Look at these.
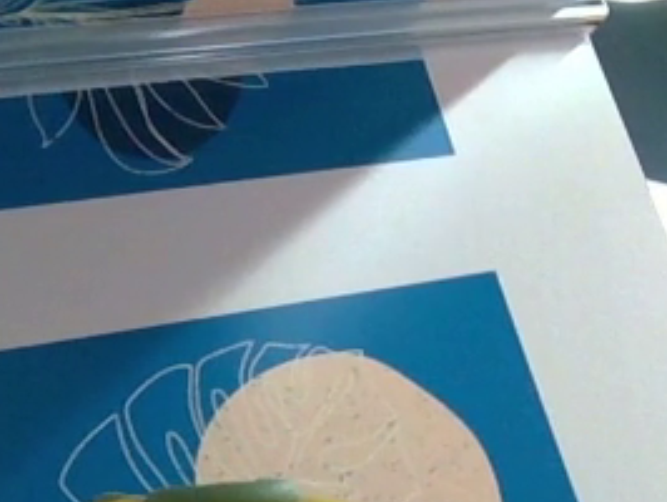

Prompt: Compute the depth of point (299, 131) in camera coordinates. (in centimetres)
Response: 86 cm

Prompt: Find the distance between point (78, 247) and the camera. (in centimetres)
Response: 76 cm

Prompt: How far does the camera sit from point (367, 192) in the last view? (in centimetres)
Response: 86 cm

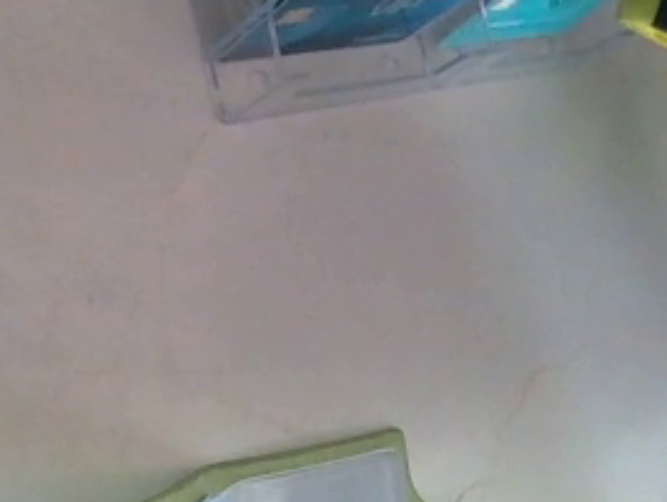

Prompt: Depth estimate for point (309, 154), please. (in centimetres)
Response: 32 cm

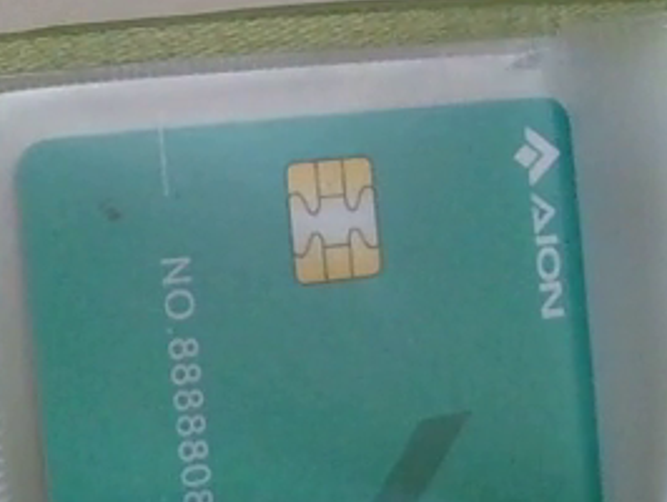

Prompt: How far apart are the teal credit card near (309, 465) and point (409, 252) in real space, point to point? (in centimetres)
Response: 2 cm

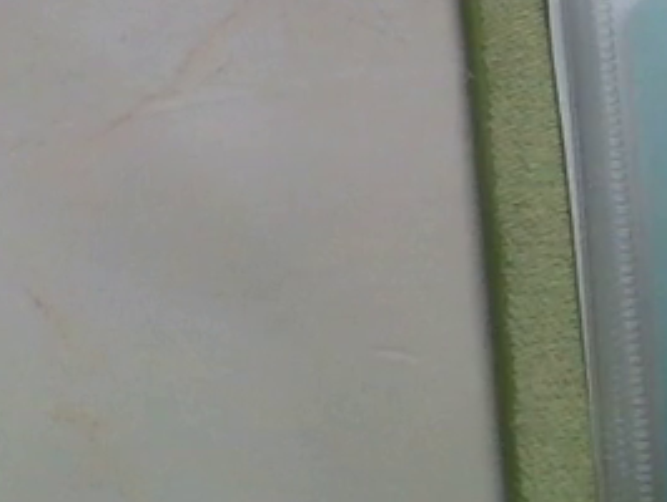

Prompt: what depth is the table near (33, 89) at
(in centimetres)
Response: 10 cm

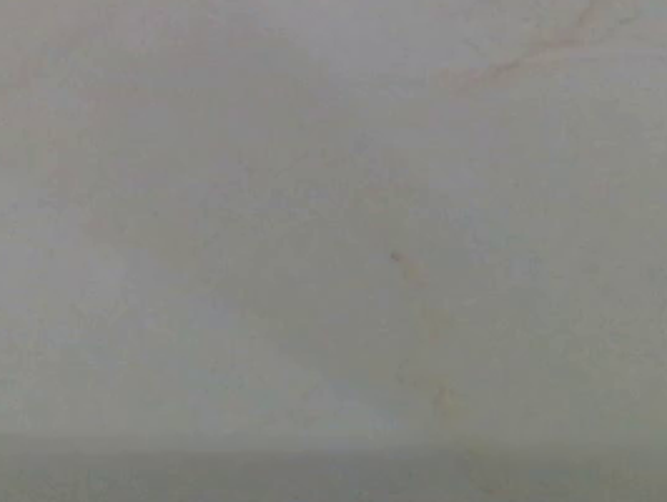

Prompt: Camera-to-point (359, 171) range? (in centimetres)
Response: 9 cm

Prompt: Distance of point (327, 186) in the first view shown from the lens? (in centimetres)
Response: 85 cm

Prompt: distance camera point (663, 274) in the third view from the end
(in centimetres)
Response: 11 cm

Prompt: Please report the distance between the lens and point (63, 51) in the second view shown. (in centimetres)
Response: 26 cm

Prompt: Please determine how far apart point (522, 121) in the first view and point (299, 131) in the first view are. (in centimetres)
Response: 22 cm

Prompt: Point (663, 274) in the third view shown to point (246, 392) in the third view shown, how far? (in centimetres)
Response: 5 cm

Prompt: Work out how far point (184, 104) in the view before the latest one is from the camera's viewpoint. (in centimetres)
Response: 10 cm

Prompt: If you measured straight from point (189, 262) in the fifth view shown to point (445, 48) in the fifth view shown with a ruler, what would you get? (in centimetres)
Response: 3 cm

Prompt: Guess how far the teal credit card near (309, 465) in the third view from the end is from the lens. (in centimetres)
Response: 9 cm

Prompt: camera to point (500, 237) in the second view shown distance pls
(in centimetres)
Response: 38 cm

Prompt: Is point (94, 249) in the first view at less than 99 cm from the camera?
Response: Yes

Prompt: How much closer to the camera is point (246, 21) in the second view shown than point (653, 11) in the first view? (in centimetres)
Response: 261 cm

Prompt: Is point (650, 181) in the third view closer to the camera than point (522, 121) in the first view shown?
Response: Yes

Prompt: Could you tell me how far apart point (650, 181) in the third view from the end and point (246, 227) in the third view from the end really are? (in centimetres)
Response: 4 cm

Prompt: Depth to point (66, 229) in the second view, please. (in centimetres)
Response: 26 cm

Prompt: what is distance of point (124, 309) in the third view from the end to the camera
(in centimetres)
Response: 9 cm

